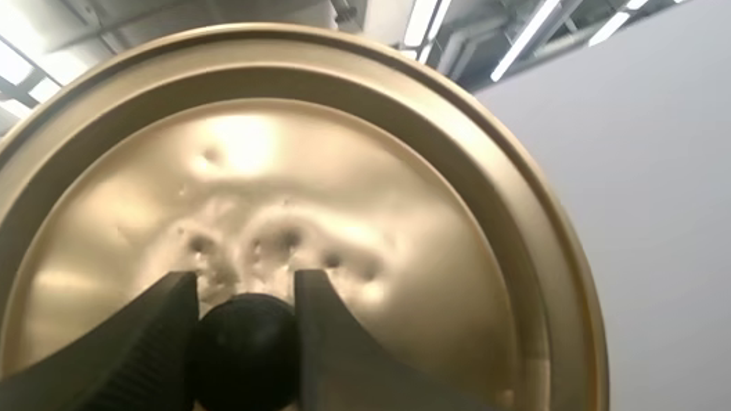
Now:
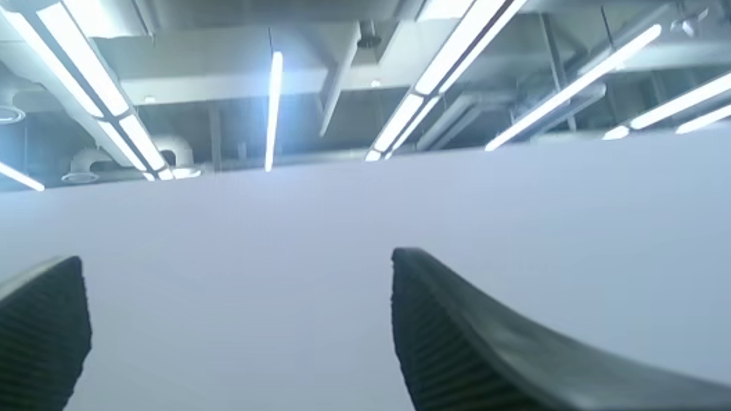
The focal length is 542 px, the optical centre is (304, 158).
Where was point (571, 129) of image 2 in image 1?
[571, 31]
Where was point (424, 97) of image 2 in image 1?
[416, 49]
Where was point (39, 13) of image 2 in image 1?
[31, 92]
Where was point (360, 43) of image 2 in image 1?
[338, 19]
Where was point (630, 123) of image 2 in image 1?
[628, 6]
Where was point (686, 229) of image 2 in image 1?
[661, 119]
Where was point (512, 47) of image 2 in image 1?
out of view
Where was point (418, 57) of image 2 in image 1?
[399, 12]
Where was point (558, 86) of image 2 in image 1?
out of view
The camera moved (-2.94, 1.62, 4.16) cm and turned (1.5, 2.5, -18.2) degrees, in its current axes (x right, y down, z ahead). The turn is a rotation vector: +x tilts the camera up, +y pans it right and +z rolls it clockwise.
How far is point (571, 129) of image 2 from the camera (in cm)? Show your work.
Match in image 1: (571, 31)
Lens distortion: small
With the camera's turn undone = (571, 31) rotated by (-1.5, -2.5, 18.2) degrees = (565, 132)
Parallax in x = 565 − 571 = -6 px, too small to triangulate
Depth by eye ≈ 539.1 cm
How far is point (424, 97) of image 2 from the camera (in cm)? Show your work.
Match in image 1: (416, 49)
Lens distortion: small
With the camera's turn undone = (416, 49) rotated by (-1.5, -2.5, 18.2) degrees = (417, 101)
Parallax in x = 417 − 424 = -7 px, too small to triangulate
Depth by eye ≈ 359.3 cm
